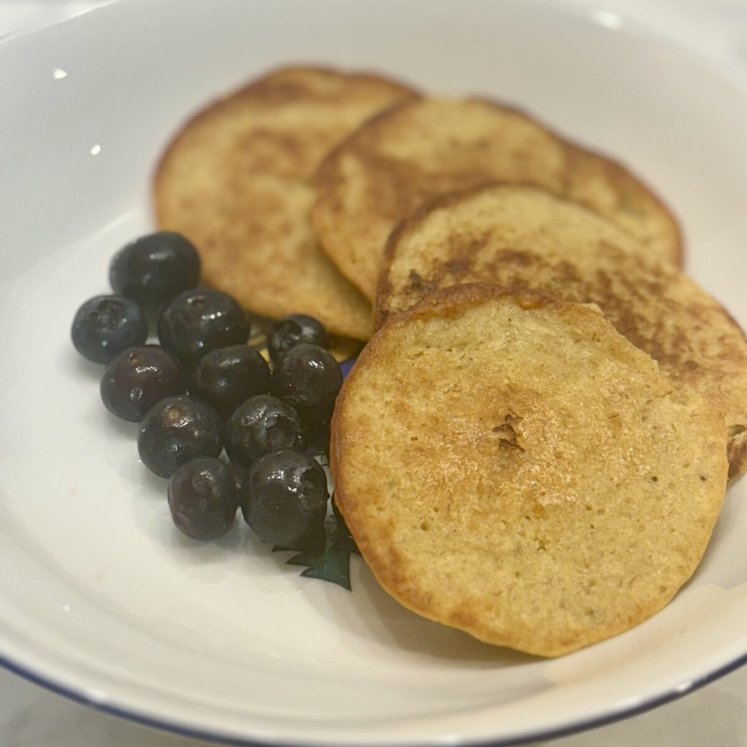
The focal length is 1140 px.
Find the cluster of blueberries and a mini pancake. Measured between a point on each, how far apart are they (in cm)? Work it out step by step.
Cluster of blueberries: at (213, 395), depth ≈ 22.5 cm
Mini pancake: at (522, 470), depth ≈ 20.7 cm
Difference across the image ≈ 6.0 cm
Depth difference = 22.5 - 20.7 = 1.8 cm
Straight-line distance = sqrt(difference across the image^2 + depth difference^2) = sqrt(6.0^2 + 1.8^2) = 6.3 cm
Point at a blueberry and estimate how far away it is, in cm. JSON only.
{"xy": [284, 497], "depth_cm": 20.5}
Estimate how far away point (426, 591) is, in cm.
19.7
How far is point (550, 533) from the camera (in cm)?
20.3
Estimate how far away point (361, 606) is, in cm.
20.9
